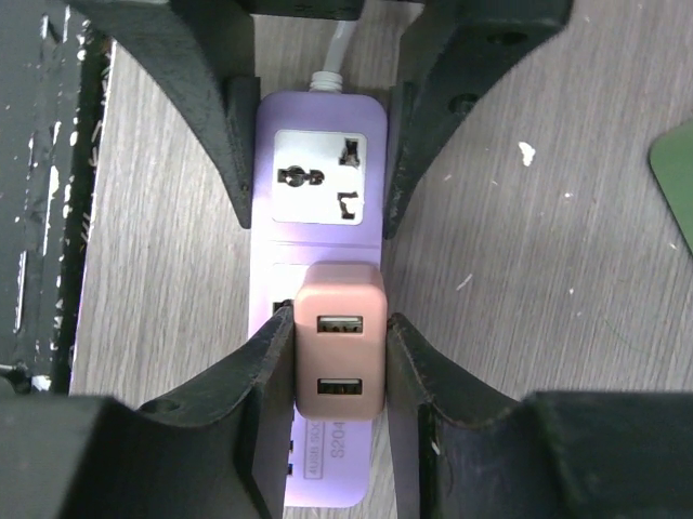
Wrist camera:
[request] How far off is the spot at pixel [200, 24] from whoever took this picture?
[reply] 0.105 m
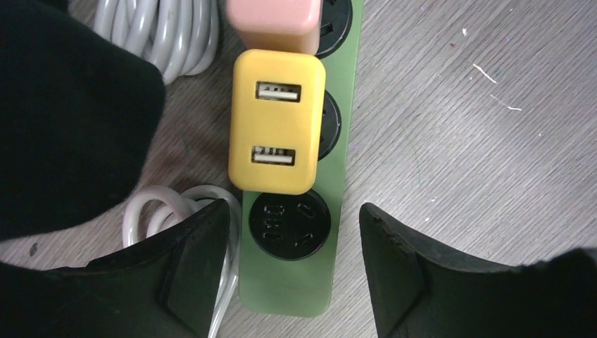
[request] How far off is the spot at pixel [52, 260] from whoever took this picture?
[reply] 0.165 m
